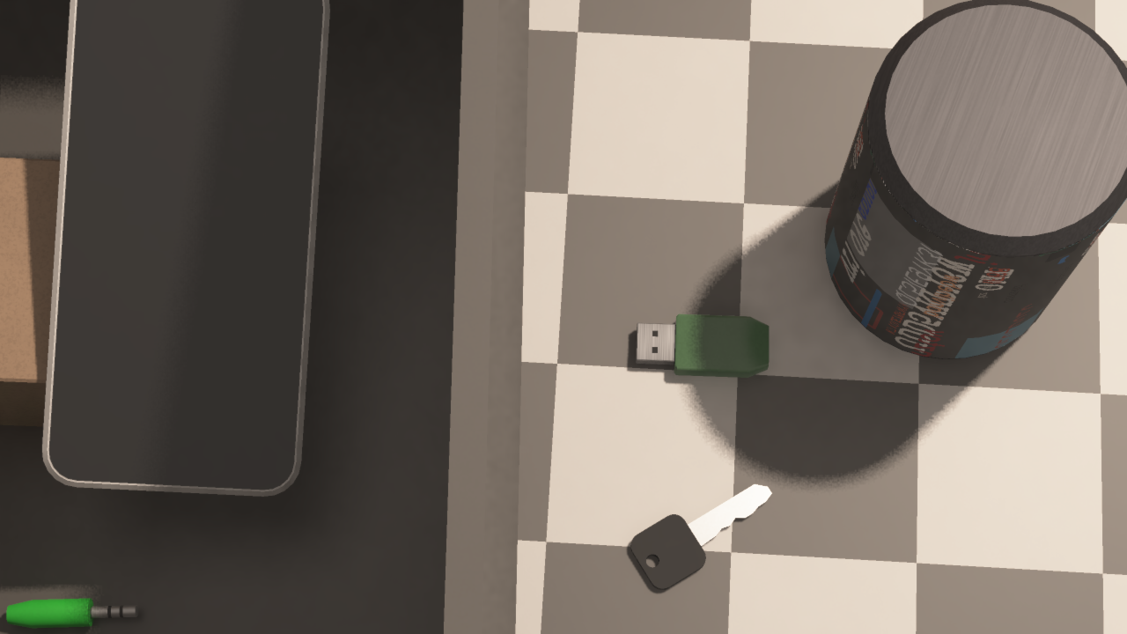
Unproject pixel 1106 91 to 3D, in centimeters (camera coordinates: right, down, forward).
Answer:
(14.4, -6.0, 56.3)

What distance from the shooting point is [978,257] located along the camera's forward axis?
21.98 inches

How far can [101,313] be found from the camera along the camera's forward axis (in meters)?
0.588

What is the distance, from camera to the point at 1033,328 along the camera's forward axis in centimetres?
65.9

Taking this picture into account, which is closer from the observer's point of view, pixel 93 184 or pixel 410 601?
pixel 93 184

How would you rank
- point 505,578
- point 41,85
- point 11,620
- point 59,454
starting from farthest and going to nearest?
1. point 41,85
2. point 11,620
3. point 59,454
4. point 505,578

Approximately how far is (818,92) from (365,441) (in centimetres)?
18.4

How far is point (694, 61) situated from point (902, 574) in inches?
6.99

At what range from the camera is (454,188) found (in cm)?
67.0

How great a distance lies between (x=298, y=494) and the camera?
0.642 metres

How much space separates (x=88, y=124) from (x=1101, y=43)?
0.910ft

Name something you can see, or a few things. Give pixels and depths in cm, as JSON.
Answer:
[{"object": "key", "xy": [689, 539], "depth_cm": 63.8}]

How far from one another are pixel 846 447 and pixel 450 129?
16.1 cm

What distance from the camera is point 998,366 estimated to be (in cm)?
65.5

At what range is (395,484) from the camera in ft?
2.108

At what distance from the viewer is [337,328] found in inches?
25.85

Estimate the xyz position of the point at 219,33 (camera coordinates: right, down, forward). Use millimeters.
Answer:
(-96, -79, 591)

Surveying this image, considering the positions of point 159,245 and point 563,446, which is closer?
point 159,245
